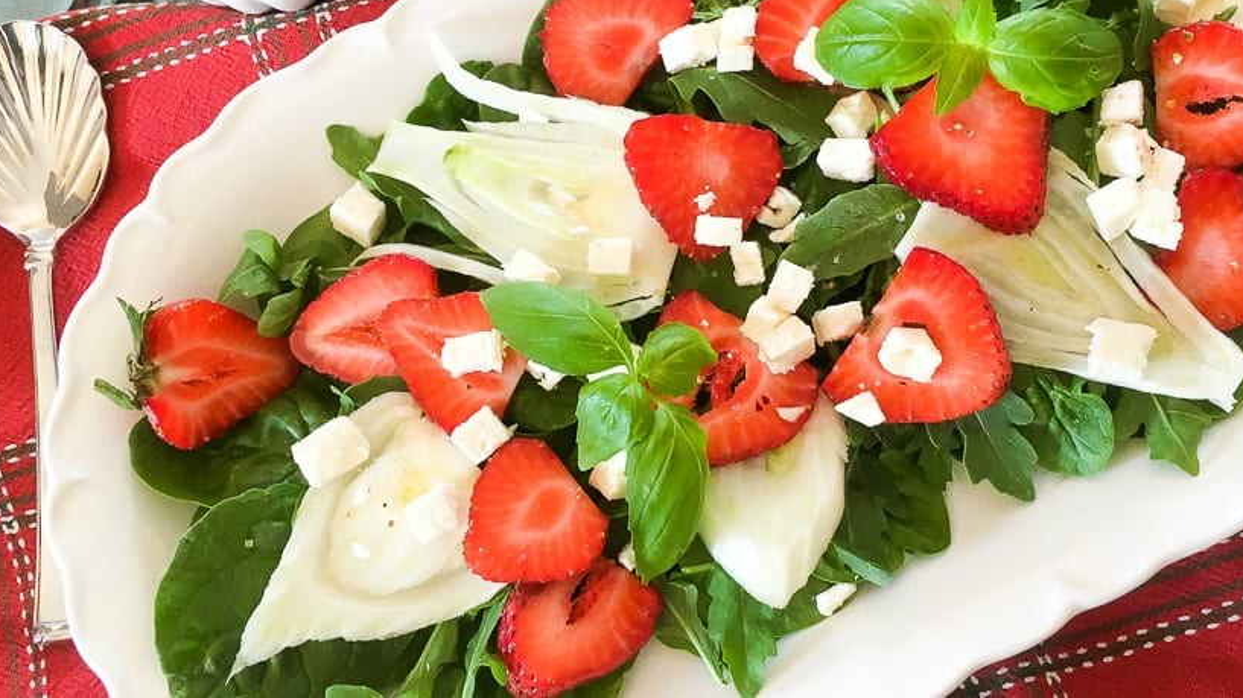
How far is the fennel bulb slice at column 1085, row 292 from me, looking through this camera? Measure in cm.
41.5cm

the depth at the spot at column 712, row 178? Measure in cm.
42.0cm

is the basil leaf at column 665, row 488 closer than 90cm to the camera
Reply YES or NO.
YES

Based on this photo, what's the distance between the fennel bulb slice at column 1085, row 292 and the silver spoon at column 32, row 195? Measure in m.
0.278m

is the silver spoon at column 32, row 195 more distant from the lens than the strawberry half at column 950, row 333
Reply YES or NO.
YES

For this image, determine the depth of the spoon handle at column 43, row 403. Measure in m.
0.465m

